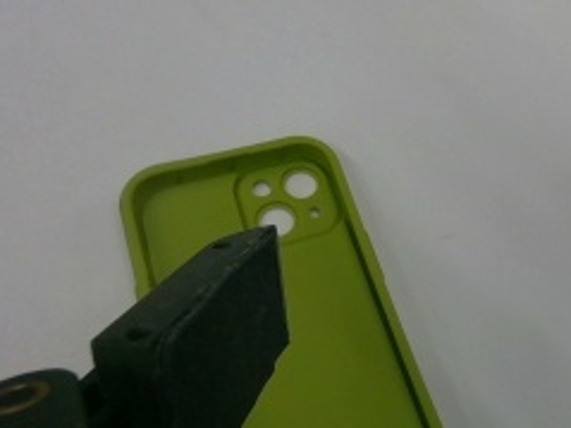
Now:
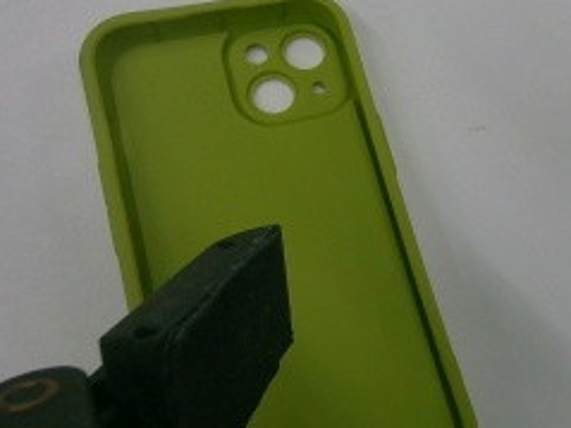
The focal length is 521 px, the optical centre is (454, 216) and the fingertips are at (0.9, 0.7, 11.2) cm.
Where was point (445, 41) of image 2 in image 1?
[416, 167]
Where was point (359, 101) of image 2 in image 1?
[349, 221]
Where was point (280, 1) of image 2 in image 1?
[280, 146]
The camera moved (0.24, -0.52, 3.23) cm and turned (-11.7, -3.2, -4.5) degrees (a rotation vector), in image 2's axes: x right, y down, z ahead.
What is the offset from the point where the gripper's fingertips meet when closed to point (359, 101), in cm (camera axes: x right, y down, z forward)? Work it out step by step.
Same point in image 1: (349, 221)
Lens distortion: small
Without the rotation = (349, 221) rotated by (11.7, 3.2, 4.5) degrees = (381, 107)
Disparity in x = 381 − 359 = 22 px
Pixels from centre = 381 − 454 = -73 px
Depth = (focal length × move right − pixels from centre × move ahead) / disparity = (521 × 0.24 − (-73) × 3.23) / 22 = (125.04 − (-235.79)) / 22 = 360.83 / 22 = 16.4 cm
Right of the camera = (x − centre x) × depth / focal length = (359 − 454) × 16.4 / 521 = -3.0 cm
Down from the camera = (y − centre y) × depth / focal length = (101 − 216) × 16.4 / 521 = -3.6 cm
From the fingertips = (right, down, depth) − fingertips = (-3.0, -3.6, 16.4) − (0.9, 0.7, 11.2) = (-3.9, -4.3, 5.2) cm
Between the fingers? no
